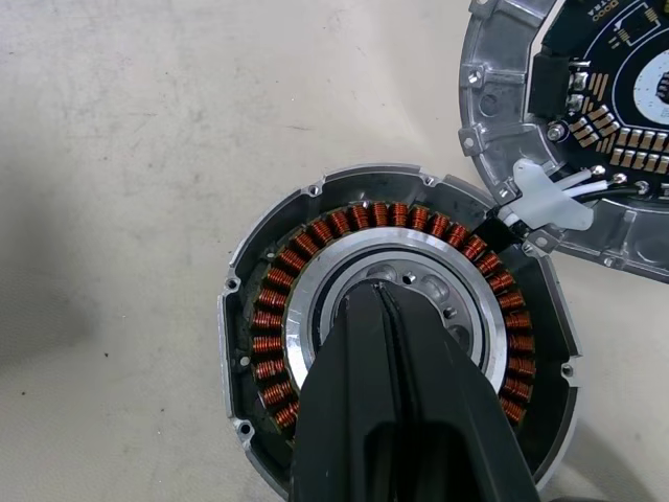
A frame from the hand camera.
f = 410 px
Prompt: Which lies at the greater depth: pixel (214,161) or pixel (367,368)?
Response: Pixel (214,161).

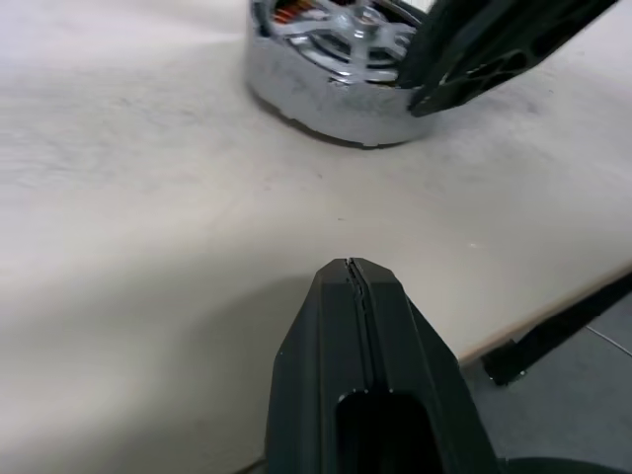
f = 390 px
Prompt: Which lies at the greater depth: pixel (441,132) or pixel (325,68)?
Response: Pixel (441,132).

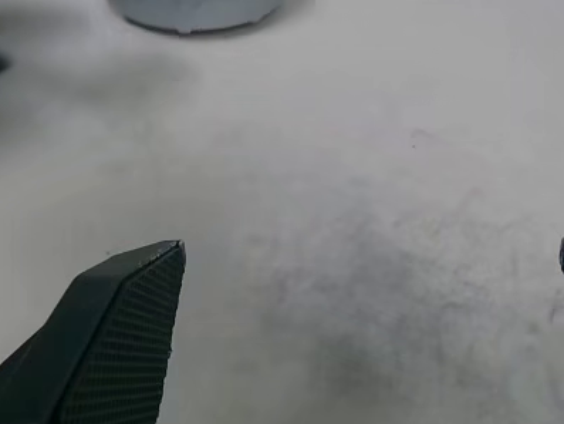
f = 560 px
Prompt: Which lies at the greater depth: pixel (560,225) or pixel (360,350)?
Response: Pixel (560,225).

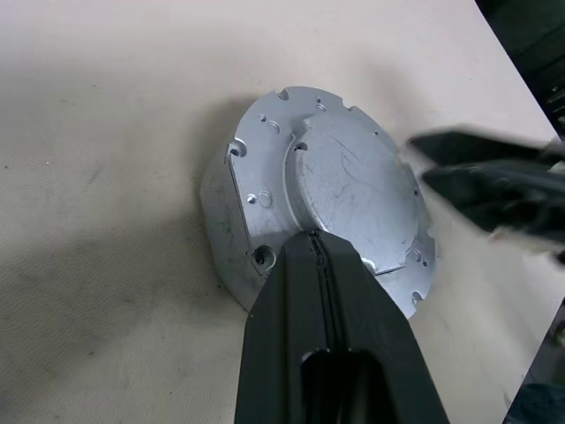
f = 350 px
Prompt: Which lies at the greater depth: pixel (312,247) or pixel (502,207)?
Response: Pixel (502,207).

